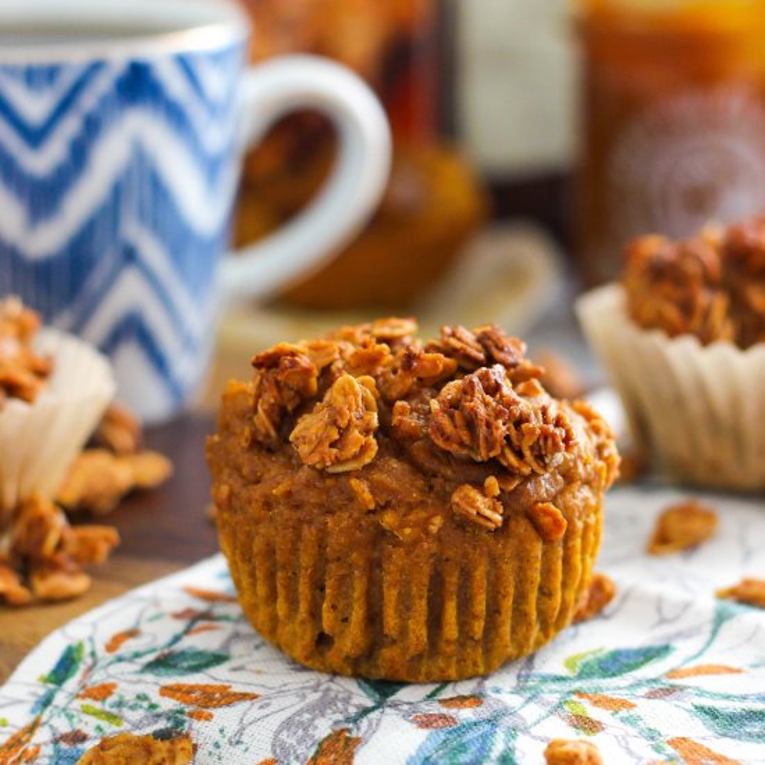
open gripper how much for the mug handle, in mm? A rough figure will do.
39mm

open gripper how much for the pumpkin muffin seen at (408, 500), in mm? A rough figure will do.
67mm

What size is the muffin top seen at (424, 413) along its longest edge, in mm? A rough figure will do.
63mm

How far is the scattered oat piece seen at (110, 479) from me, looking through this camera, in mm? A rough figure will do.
461mm

